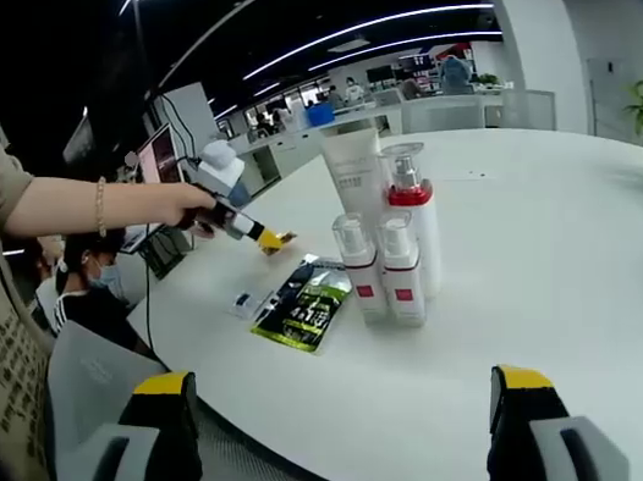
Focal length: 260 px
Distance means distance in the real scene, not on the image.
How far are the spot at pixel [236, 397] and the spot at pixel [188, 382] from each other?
188 millimeters

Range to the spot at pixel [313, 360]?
248 millimeters

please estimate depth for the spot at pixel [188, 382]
87 millimeters

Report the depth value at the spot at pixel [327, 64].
4742 millimeters

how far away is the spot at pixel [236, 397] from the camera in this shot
234 millimeters

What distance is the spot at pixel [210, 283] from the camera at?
474 millimeters

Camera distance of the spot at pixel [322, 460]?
152 millimeters

